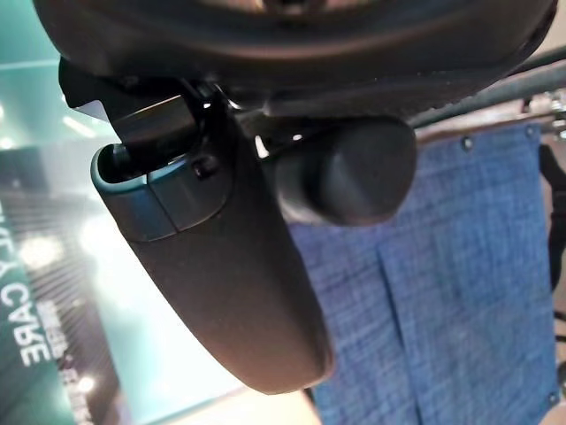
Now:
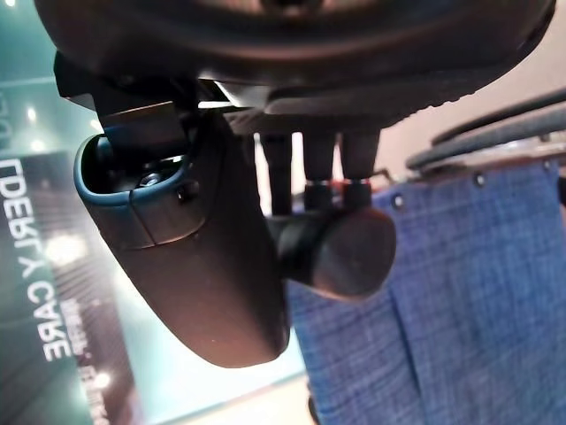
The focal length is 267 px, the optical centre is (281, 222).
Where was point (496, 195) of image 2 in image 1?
[481, 159]
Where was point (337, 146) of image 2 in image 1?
hidden
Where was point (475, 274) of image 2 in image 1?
[458, 237]
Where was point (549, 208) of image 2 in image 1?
[530, 174]
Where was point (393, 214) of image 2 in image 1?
hidden
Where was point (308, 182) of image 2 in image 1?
hidden
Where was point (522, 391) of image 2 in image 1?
[497, 347]
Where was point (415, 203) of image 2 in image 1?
hidden
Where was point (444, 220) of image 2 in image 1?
[431, 183]
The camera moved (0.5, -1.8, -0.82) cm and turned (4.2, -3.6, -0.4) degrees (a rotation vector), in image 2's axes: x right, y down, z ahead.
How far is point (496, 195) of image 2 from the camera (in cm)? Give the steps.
In image 1: (481, 159)
Lens distortion: small
With the camera's turn undone = (481, 159) rotated by (-4.2, 3.6, 0.4) degrees = (506, 178)
Shift in y = 178 - 195 = -17 px
Pixels from centre = 178 - 222 = -44 px
Depth = (focal length · move down - pixels from centre · move ahead) / shift = (267 · (-1.8) - (-44) · (-0.82)) / (-17) = (-480.6 - 36.08) / (-17) = -516.68 / (-17) = 30.4 cm
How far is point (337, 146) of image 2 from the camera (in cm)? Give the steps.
In image 1: hidden, so can't triangulate
Estimated depth ≈ 14.3 cm
